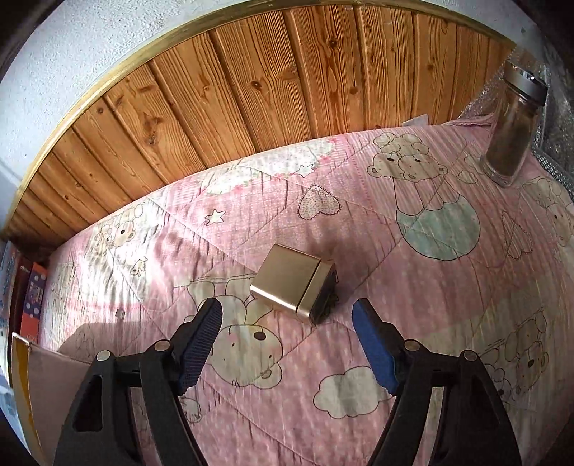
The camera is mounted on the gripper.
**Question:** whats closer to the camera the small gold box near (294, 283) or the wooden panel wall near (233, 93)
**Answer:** The small gold box is the nearer one.

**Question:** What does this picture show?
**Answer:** A small shiny gold-brown box sits on a pink quilt with cartoon animals, between two dark gripper fingers, with a dark-lidded bottle and wooden panelling behind.

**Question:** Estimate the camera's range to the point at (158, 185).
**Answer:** Its depth is about 0.351 m.

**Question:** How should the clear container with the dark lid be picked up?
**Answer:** Grip it gently around its body and keep it upright so that nothing spills.

